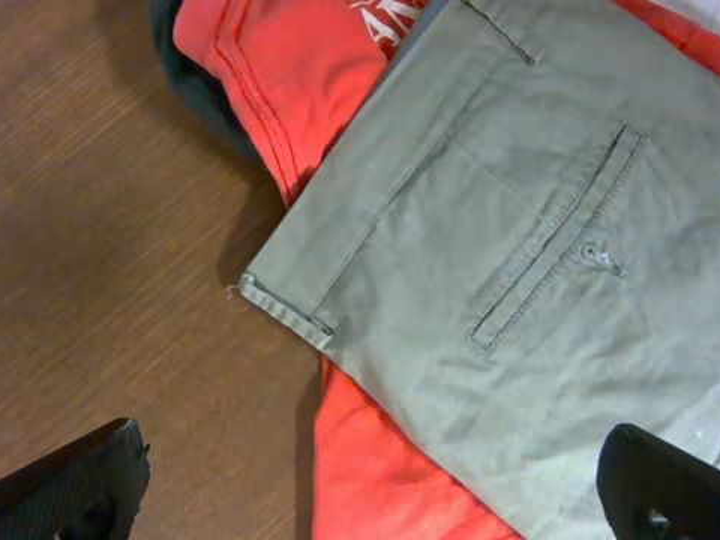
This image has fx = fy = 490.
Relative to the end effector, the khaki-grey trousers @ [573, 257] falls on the right.
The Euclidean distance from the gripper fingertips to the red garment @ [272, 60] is 17cm.
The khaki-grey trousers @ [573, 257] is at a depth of 24cm.
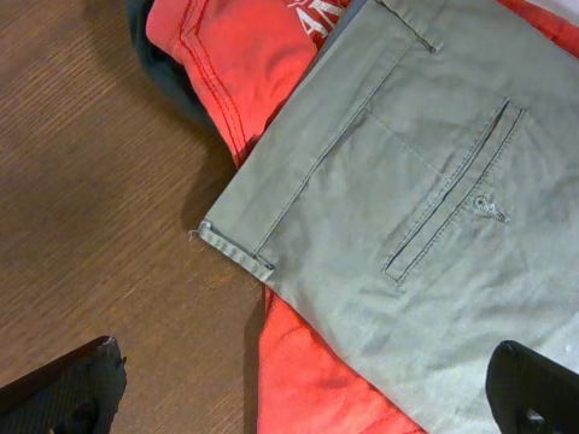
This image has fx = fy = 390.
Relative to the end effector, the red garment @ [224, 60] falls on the left.
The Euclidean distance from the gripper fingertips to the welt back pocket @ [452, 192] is 18cm.
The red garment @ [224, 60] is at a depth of 21cm.
